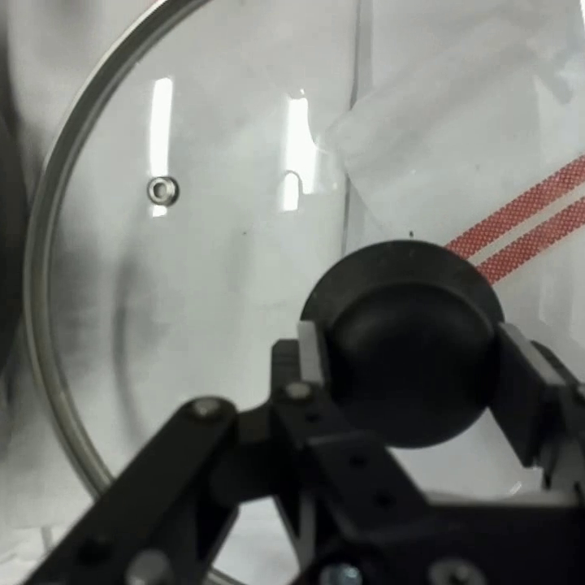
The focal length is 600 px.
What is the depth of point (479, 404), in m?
0.157
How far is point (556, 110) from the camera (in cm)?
24.9
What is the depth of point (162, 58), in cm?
25.8
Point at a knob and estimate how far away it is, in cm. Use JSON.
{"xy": [406, 341], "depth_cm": 15.2}
